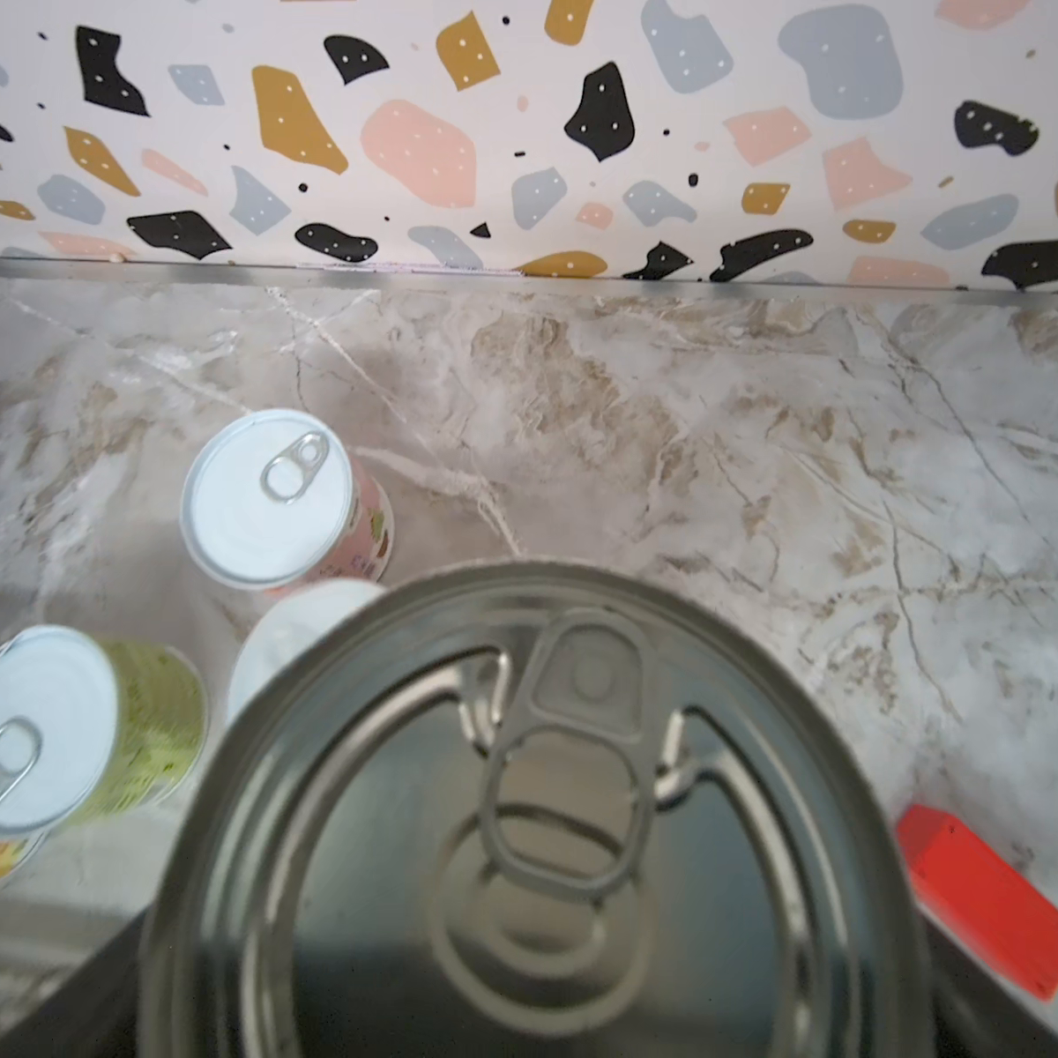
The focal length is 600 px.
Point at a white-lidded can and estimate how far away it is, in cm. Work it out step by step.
Position in the image: (72, 725)
Endpoints: (39, 626), (89, 818)
Apparent size = √((89 − 39)² + (818 − 626)²) = 198 px
Real size ≈ 7.5 cm
Depth = focal length × real size ÷ apparent size = 600 × 7.5 ÷ 198 = 22.7 cm
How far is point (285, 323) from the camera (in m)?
0.349
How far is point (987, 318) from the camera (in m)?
0.318
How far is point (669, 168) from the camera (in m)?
0.294
